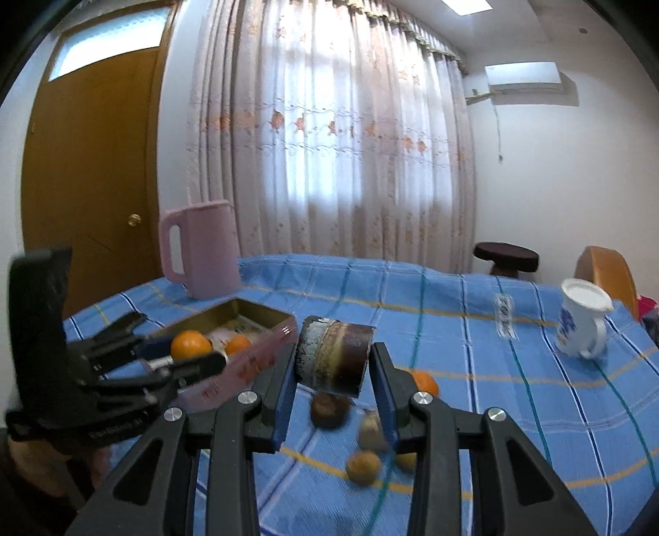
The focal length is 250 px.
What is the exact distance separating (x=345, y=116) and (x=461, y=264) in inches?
69.36

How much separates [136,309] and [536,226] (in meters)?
2.754

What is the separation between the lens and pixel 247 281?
615mm

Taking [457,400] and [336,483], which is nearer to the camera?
[336,483]

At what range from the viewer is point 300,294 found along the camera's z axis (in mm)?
523

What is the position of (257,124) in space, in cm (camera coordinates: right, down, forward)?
(-37.2, -78.9, 103.2)

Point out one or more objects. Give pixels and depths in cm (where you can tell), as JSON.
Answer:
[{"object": "white mug", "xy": [582, 319]}, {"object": "box", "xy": [246, 351], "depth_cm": 26.8}]

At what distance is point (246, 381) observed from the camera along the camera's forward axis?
267 mm

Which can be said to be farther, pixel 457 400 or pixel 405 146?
pixel 405 146

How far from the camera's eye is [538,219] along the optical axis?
1711 mm

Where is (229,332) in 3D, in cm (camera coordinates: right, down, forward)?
(-17.0, 7.9, 38.7)

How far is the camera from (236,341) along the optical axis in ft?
1.016

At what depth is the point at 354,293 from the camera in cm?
49.1

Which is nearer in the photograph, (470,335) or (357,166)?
(470,335)

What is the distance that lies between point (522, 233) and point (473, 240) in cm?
54.5

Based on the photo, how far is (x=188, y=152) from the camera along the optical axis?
2.789 ft

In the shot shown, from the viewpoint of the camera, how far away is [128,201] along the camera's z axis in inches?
32.94

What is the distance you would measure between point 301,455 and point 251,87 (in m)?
1.399
